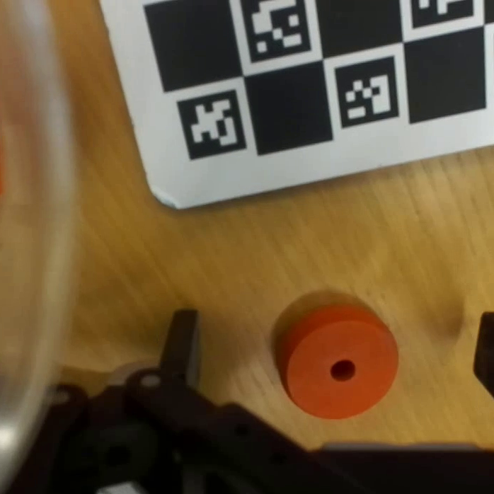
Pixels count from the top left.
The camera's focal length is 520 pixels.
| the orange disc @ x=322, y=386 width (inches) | 1.5 |
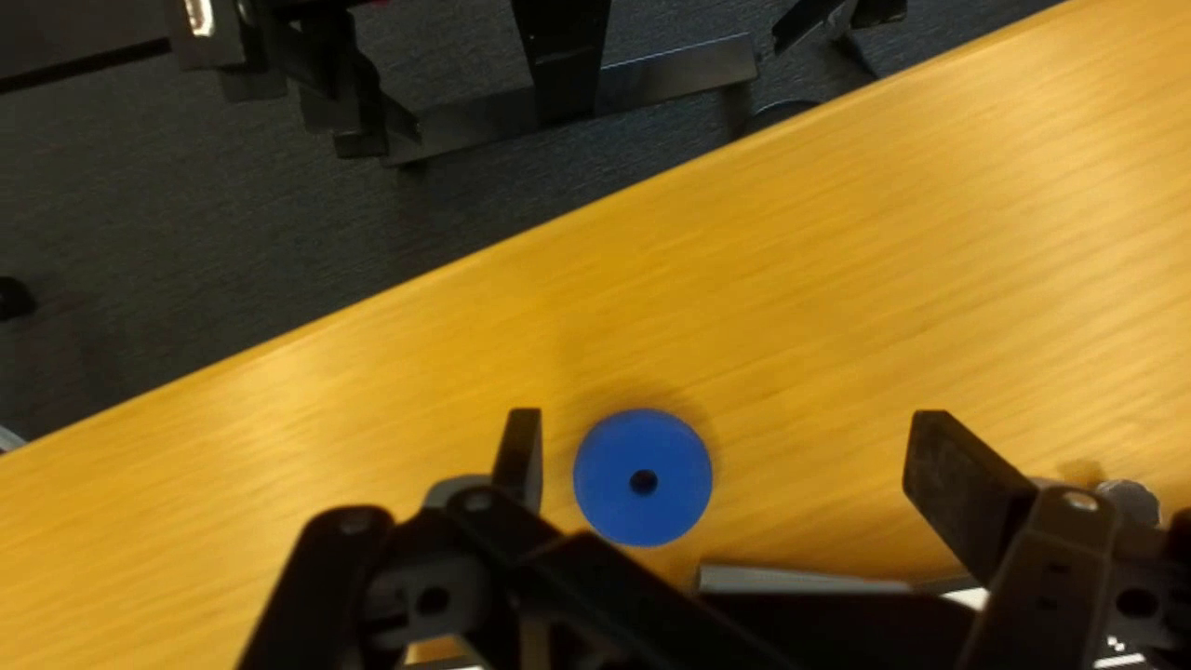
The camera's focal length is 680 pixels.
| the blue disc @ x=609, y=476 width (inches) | 1.4 |
